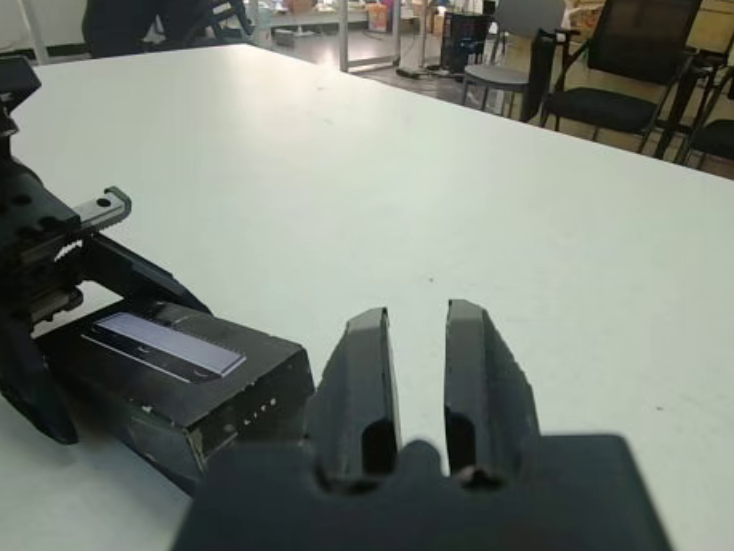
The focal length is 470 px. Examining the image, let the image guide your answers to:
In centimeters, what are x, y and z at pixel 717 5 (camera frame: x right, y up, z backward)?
(142.9, 111.1, -190.2)

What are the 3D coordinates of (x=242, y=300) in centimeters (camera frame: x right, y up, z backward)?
(-7.1, -1.5, -28.7)

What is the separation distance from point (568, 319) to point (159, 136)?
0.423 metres

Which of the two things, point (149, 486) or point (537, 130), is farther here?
point (537, 130)

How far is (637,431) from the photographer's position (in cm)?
20.4

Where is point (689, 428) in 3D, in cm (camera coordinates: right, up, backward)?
(15.6, -7.3, -20.5)

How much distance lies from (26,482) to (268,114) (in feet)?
1.537

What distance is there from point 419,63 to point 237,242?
3.513 meters

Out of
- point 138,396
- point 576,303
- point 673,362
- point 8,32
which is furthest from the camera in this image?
point 8,32

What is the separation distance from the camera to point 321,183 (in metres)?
0.430

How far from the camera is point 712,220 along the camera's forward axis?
1.297 feet

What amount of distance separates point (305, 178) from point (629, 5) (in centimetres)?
220.1

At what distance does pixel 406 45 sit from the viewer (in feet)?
12.660

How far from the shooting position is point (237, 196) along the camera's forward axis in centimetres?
40.5

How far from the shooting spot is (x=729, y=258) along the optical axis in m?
0.342

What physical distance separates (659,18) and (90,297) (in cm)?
237.3

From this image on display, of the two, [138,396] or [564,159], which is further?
[564,159]

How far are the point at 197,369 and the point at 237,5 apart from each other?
292.9cm

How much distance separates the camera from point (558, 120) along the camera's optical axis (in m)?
2.170

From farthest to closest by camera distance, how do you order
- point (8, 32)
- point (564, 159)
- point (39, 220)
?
point (8, 32), point (564, 159), point (39, 220)

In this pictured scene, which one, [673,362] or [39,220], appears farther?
[673,362]

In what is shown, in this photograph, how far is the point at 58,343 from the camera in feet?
0.719

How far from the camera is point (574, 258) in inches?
13.24
